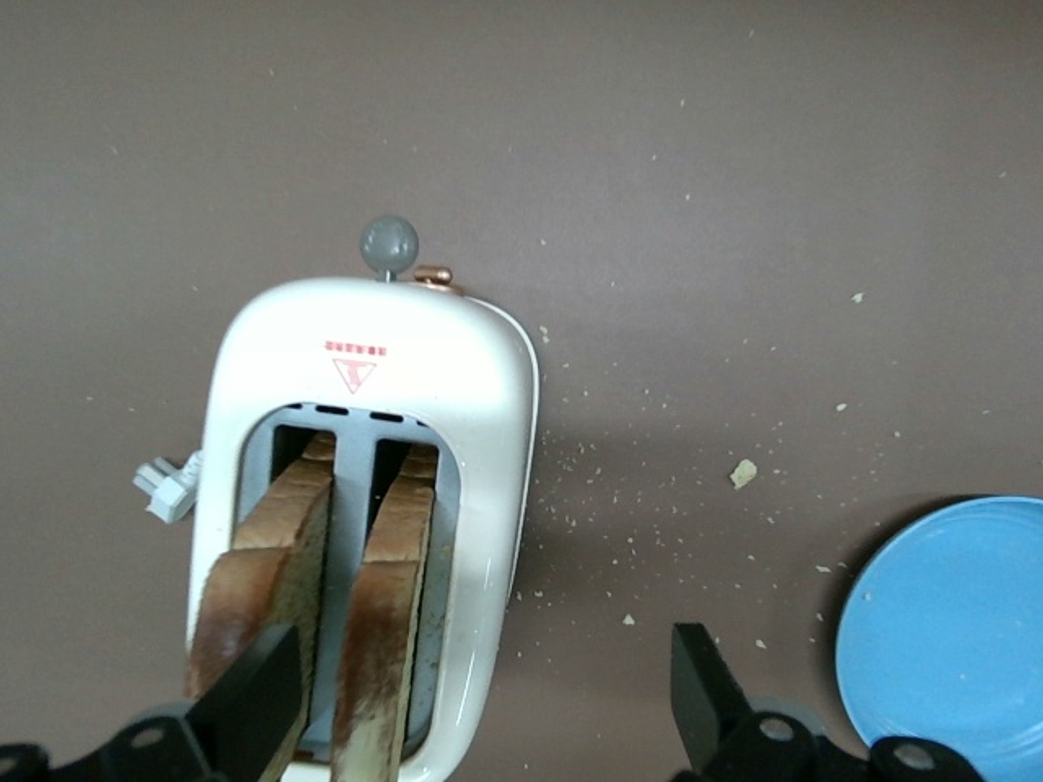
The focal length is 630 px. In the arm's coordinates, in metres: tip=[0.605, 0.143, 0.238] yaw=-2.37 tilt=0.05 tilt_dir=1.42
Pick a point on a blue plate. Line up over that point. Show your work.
Blue plate: pixel (939, 642)
Spot straight below the gripper: (510, 524)
Gap right in the image ~ 0.268 m
Gap up in the image ~ -0.131 m
Image right, in the arm's axes = (cos(yaw), sin(yaw)) = (cos(-2.37), sin(-2.37)) = (-0.717, -0.697)
Image up, in the arm's axes = (-sin(yaw), cos(yaw)) = (0.697, -0.717)
Move = gap right * image right + gap up * image up = 0.268 * (-0.717, -0.697) + (-0.131) * (0.697, -0.717) = (-0.283, -0.093) m
New position = tip + move = (0.605, 0.143) + (-0.283, -0.093) = (0.322, 0.050) m
Distance to move = sqrt((-0.283)**2 + (-0.093)**2) = 0.298 m
Lined up before the move (within 0.02 m)? 0.298 >= 0.02, so no
